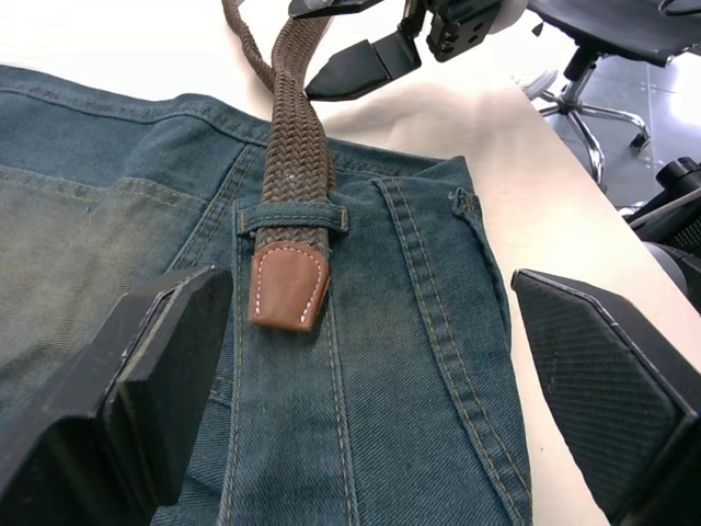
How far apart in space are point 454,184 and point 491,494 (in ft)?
0.469

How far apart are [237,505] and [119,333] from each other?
0.092 metres

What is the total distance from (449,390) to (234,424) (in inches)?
3.10

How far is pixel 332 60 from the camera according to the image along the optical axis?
10.23 inches

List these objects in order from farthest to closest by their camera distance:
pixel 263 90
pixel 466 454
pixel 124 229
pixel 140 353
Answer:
pixel 263 90
pixel 124 229
pixel 466 454
pixel 140 353

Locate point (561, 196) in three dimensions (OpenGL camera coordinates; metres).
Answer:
(0.126, 0.039, -0.257)

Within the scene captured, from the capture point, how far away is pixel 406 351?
0.172m

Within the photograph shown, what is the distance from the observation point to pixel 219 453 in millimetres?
144

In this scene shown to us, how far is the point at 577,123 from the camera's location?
1234mm

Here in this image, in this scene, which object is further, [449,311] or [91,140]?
[91,140]

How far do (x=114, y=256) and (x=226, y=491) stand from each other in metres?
0.120

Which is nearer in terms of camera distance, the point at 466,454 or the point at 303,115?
the point at 466,454

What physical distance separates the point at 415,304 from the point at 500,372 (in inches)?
1.68

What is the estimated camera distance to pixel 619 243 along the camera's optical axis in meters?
0.237

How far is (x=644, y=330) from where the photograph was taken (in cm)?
6.8

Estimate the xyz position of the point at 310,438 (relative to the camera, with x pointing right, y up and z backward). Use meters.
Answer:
(-0.014, -0.060, -0.147)

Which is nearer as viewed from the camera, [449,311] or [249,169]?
[449,311]

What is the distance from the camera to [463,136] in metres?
0.285

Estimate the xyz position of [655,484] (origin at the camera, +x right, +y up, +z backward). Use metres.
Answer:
(0.044, -0.032, -0.061)

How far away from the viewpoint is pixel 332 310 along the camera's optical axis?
7.09 inches

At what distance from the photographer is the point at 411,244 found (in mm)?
199

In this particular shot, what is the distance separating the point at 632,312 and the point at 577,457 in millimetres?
28

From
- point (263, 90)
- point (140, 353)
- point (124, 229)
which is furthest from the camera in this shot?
point (263, 90)
